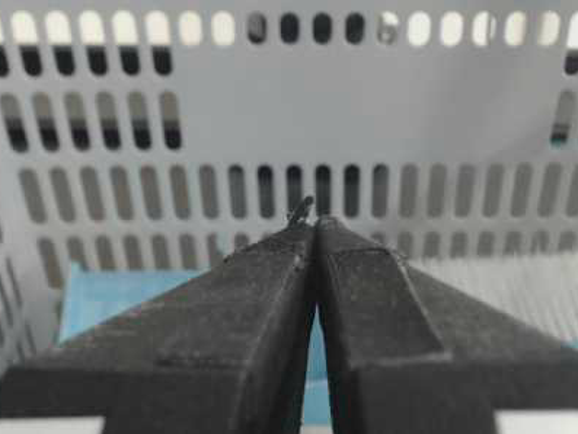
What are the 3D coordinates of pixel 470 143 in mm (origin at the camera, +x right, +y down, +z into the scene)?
(103, -42, 520)

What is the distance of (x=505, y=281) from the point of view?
0.523 metres

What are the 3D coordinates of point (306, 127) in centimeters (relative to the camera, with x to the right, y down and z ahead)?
(1.0, -4.9, 50.8)

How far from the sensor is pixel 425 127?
0.512 m

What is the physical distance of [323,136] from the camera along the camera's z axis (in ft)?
1.679

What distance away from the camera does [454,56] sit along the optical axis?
19.04 inches

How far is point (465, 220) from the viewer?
0.562 metres

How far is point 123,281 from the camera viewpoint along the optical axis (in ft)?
1.687

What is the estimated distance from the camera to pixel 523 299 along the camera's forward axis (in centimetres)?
50.8

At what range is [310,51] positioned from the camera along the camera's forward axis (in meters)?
0.480

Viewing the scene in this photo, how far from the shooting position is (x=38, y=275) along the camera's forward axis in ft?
1.802

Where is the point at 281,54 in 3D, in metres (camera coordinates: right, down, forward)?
(-0.004, -0.084, 0.480)
